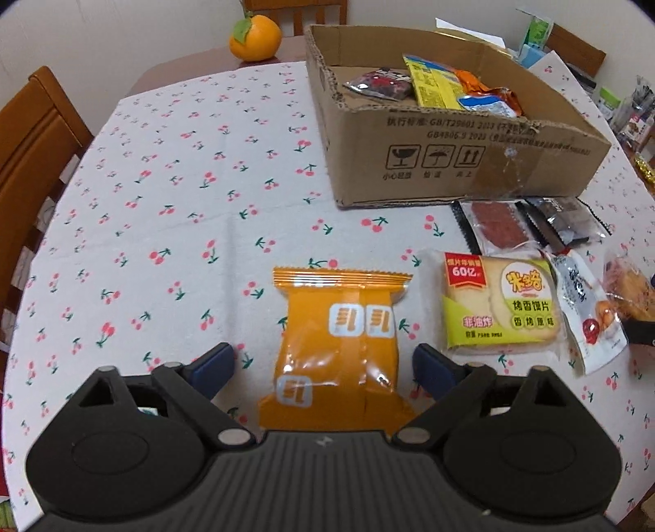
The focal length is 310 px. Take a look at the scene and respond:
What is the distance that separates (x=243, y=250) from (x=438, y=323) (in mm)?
126

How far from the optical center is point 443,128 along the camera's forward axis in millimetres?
150

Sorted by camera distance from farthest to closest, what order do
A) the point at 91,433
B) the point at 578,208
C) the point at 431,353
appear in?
the point at 578,208 → the point at 431,353 → the point at 91,433

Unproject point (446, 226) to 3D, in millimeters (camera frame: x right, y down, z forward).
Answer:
(85, -33, 199)

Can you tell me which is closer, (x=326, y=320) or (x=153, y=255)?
(x=326, y=320)

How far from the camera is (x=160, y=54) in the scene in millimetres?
839

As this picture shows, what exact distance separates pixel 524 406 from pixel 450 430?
0.02 metres

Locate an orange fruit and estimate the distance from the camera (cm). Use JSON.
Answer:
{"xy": [255, 37], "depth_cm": 32.8}

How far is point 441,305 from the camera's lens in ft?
0.56

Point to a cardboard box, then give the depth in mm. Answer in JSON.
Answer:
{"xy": [450, 158], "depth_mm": 172}

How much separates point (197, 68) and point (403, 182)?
42.0cm

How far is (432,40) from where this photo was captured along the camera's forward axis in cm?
29.0

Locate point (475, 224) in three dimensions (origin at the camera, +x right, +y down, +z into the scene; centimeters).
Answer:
(10.8, -3.6, 19.6)

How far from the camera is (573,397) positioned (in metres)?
0.06

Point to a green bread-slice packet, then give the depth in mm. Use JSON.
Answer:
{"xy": [499, 302], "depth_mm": 148}

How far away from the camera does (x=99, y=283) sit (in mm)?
176

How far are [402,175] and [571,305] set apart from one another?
14.4cm

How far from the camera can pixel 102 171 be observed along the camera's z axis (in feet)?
0.80

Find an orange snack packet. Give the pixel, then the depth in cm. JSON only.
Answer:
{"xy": [339, 347], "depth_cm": 13.8}

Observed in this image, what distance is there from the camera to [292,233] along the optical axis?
0.20 m

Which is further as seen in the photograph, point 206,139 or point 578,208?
point 206,139
